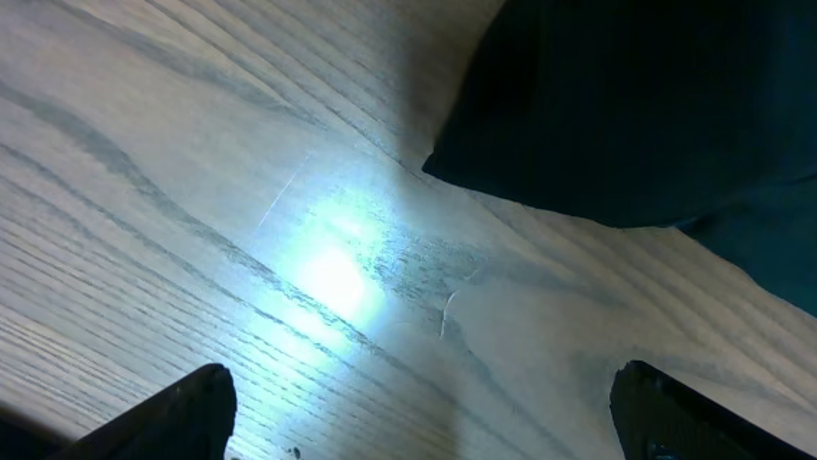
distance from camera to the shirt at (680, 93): 0.18 metres.
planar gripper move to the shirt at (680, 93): 0.10 metres to the right, 0.04 metres up.
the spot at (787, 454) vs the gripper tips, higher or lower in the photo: Lower.
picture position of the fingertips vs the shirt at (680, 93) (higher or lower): Lower.
